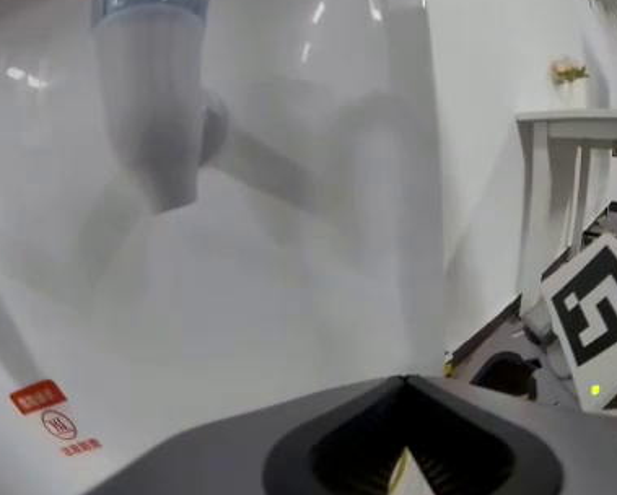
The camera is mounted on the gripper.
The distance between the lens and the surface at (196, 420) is 0.105m.
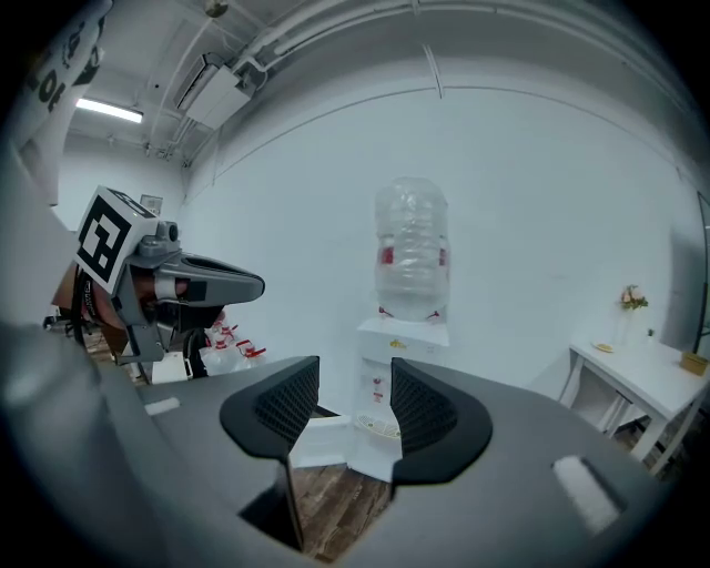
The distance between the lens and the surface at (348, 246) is 0.868m.
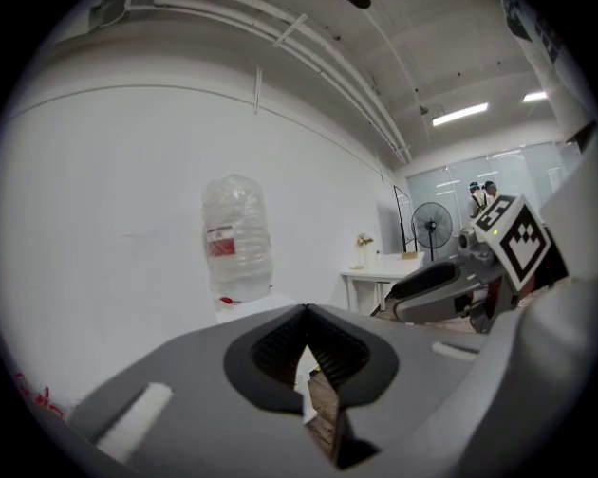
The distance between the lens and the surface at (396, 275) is 0.869m.
